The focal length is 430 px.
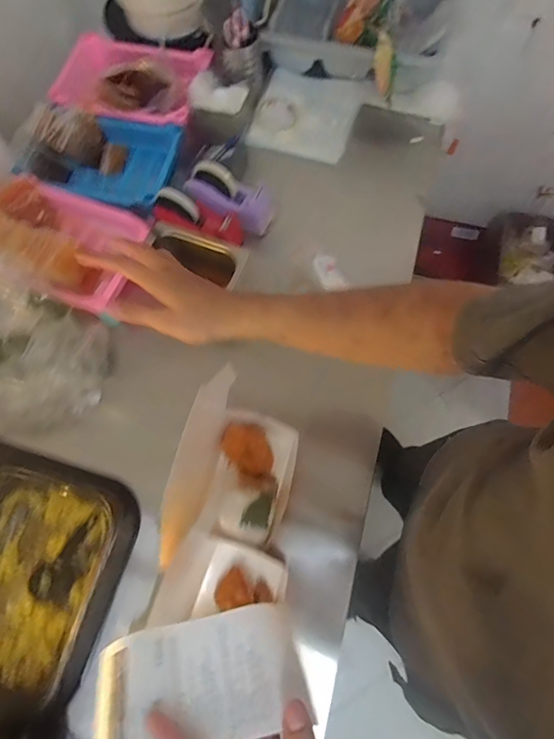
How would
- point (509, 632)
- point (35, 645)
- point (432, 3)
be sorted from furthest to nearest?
point (432, 3), point (35, 645), point (509, 632)

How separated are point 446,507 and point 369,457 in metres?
0.54

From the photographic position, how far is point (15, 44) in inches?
31.21

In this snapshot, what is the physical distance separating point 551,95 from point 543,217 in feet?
1.40

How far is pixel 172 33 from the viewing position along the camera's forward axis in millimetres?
959

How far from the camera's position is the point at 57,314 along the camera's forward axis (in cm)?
60.6

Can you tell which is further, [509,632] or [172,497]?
[172,497]

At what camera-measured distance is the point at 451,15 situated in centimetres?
98.9

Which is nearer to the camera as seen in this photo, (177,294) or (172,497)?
(177,294)

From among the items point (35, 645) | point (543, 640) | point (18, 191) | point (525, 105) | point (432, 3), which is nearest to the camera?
point (543, 640)

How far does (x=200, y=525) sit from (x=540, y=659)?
456mm

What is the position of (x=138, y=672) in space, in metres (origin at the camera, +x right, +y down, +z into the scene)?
(-0.096, 0.209, 0.297)

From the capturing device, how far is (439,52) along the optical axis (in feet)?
2.66

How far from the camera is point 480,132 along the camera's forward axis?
3.955 ft

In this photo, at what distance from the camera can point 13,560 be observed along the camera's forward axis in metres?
0.63

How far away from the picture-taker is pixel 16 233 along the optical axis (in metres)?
0.78

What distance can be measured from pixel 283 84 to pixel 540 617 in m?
0.97

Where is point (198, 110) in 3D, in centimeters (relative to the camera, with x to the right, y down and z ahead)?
(-14.7, -48.3, 80.0)

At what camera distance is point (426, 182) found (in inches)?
56.48

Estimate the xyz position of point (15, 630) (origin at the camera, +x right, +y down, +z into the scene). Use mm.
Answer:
(-362, 360, 592)

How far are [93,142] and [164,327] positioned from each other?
26.32 inches

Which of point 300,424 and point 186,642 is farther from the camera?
point 300,424

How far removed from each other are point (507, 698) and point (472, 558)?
0.10 metres
